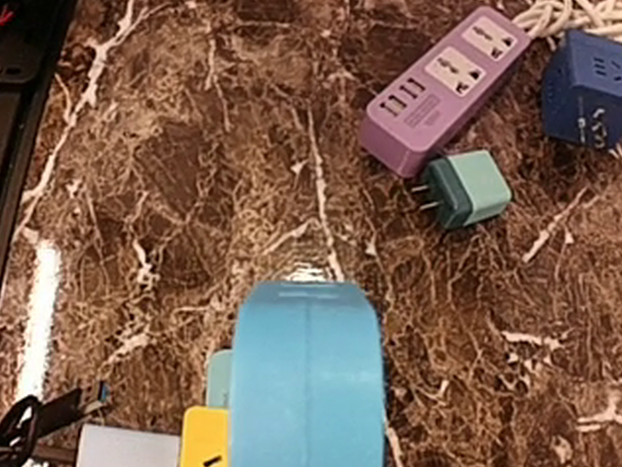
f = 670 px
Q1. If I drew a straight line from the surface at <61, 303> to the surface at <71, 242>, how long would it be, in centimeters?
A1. 3.9cm.

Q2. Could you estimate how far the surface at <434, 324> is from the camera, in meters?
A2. 0.392m.

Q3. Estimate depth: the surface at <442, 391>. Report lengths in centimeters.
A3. 37.4cm.

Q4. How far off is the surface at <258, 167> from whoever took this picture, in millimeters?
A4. 425mm.

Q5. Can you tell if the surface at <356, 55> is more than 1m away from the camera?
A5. No.

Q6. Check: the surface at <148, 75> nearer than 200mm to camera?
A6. No.

